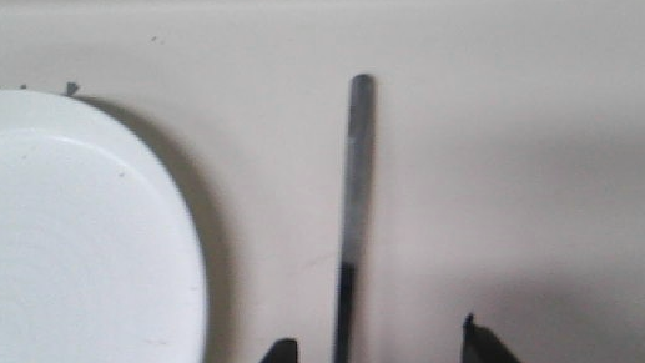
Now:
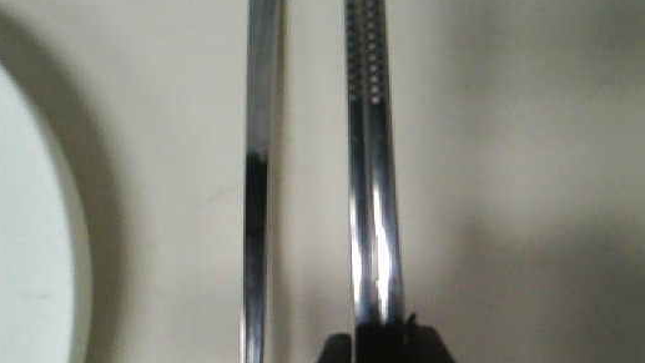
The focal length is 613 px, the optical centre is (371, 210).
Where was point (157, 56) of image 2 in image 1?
[272, 154]
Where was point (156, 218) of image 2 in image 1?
[263, 280]
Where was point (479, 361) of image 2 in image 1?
out of view
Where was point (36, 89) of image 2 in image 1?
[173, 176]
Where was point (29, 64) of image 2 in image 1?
[169, 157]
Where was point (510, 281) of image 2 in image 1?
[554, 340]
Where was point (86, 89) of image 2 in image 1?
[214, 177]
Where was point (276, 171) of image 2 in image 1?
[362, 245]
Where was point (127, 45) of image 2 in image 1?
[249, 145]
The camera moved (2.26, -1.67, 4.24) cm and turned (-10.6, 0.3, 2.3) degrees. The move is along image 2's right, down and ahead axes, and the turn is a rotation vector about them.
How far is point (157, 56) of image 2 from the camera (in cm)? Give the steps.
In image 1: (272, 154)
Lens distortion: small
Without the rotation = (272, 154) rotated by (10.6, -0.3, -2.3) degrees = (261, 41)
Parallax in x = 261 − 157 = 104 px
Pixels from centre = 261 − 371 = -110 px
Depth = (focal length × move right − pixels from centre × move ahead) ÷ parallax = (613 × 2.26 − (-110) × 4.24) ÷ 104 = (1385.38 − (-466.4)) ÷ 104 = 1851.78 ÷ 104 = 17.8 cm
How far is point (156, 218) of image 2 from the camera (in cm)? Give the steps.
In image 1: (263, 280)
Lens distortion: small
Without the rotation = (263, 280) rotated by (10.6, -0.3, -2.3) degrees = (261, 171)
Parallax in x = 261 − 156 = 105 px
Pixels from centre = 261 − 371 = -110 px
Depth = (focal length × move right − pixels from centre × move ahead) ÷ parallax = (613 × 2.26 − (-110) × 4.24) ÷ 105 = (1385.38 − (-466.4)) ÷ 105 = 1851.78 ÷ 105 = 17.6 cm
